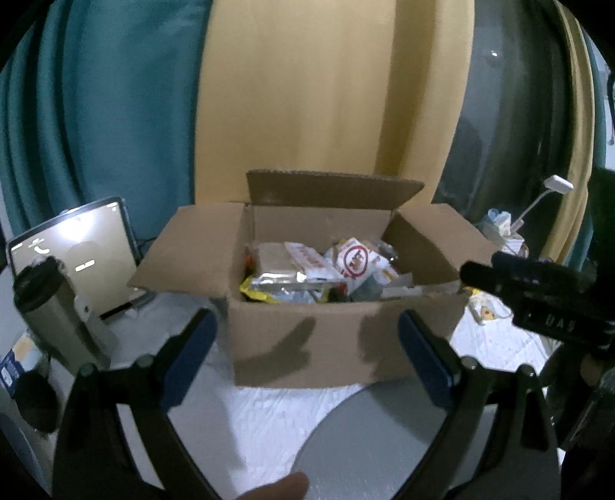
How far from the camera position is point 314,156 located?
0.36 meters

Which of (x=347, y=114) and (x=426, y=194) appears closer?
(x=347, y=114)

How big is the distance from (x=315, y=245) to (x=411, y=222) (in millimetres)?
177

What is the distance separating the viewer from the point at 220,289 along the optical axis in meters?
0.20

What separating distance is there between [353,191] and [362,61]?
0.24 meters

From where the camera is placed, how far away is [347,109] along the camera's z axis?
1.155 ft

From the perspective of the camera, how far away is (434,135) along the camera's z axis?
319 mm

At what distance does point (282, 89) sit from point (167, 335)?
0.38 meters

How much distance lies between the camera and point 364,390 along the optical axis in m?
0.25

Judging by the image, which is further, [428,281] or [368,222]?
[368,222]

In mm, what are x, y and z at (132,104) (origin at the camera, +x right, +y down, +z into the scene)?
(-261, -216, 229)

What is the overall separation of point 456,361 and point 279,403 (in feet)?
0.73

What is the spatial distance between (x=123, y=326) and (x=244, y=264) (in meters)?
0.22

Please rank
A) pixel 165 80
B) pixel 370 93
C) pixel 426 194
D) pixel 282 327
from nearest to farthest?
1. pixel 282 327
2. pixel 165 80
3. pixel 370 93
4. pixel 426 194

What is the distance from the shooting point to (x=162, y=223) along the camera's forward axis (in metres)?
0.37

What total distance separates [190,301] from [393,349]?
294mm

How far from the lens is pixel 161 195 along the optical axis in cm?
34.7

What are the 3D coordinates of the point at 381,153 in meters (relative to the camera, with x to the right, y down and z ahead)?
(0.140, -0.182, 0.409)

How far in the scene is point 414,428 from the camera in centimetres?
19.6

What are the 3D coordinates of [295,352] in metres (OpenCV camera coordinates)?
(-0.011, 0.095, 0.205)

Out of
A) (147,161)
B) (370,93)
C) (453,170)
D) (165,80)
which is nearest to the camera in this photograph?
(165,80)

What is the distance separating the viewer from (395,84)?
0.32m

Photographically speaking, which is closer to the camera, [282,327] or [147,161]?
[282,327]
